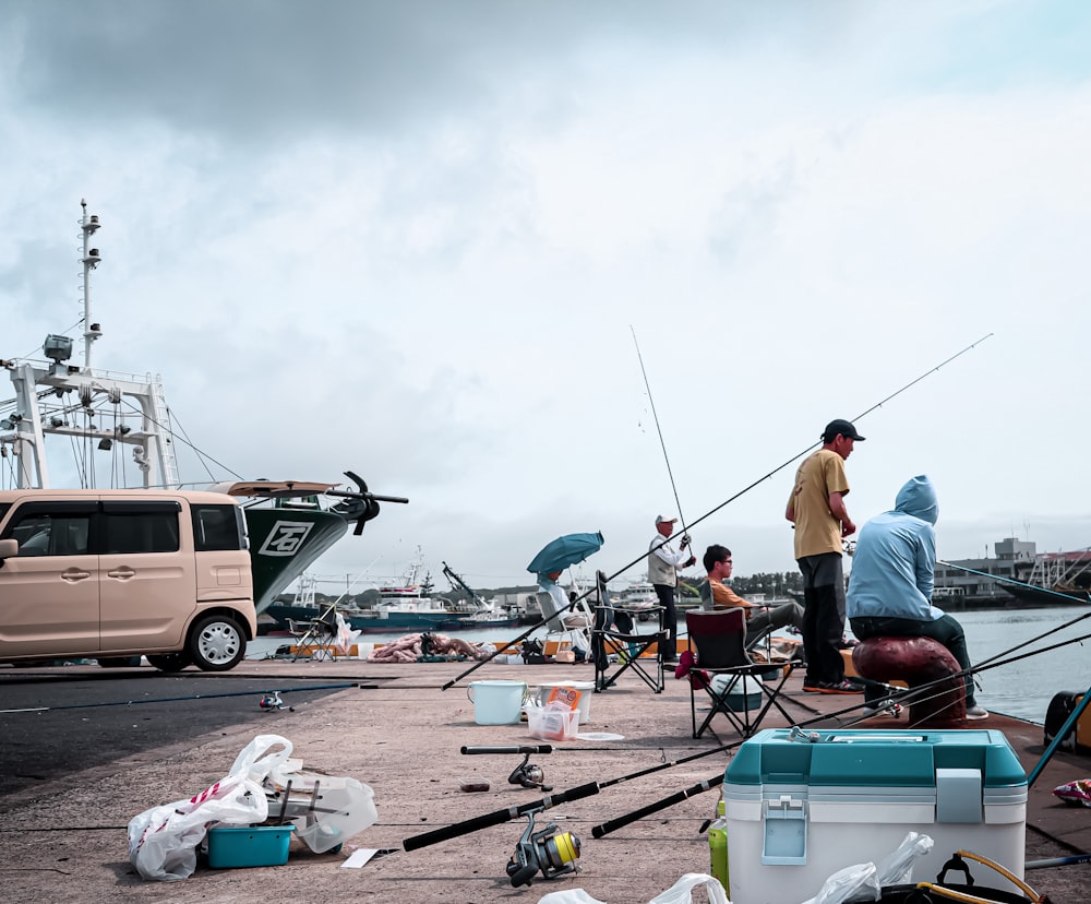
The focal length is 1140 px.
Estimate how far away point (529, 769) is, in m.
4.480
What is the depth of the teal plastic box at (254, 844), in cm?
341.0
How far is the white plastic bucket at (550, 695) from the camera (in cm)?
642.2
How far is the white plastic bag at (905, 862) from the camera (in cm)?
240.6
